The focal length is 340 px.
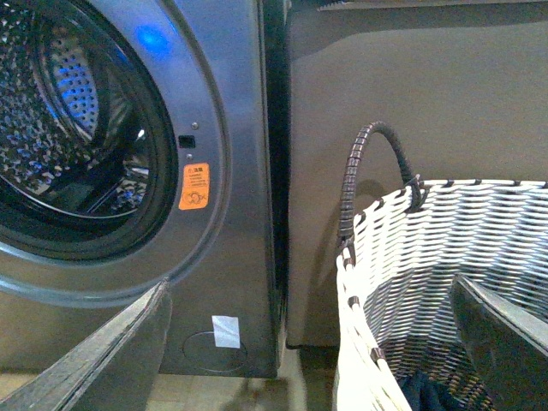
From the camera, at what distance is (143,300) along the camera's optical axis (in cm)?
8.7

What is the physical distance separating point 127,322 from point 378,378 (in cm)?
13.5

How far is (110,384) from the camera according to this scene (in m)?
0.070

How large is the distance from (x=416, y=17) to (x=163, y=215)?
0.368m

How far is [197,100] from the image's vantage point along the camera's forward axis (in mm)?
360

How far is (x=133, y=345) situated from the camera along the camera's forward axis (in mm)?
78

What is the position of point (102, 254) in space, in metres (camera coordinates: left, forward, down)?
(0.255, 0.501, 0.067)

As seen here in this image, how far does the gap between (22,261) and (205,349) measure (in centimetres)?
31.7

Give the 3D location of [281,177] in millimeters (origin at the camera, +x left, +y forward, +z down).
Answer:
(-9, 438, -41)

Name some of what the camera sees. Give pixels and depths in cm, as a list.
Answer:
- washing machine [232, 128]: 37.2 cm
- white woven basket [445, 248]: 41.9 cm
- dark arched handle [350, 171]: 27.0 cm
- clothes [428, 396]: 47.6 cm
- grey cabinet [411, 86]: 35.8 cm

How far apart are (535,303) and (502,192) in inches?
7.01

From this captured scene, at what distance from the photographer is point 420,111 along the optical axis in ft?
1.215

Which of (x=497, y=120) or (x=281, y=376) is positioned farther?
(x=281, y=376)

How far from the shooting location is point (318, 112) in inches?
14.97

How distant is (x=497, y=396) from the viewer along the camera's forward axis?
8.3cm

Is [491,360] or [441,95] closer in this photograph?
[491,360]

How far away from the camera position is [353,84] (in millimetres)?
363

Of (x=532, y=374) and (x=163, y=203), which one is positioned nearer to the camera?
(x=532, y=374)
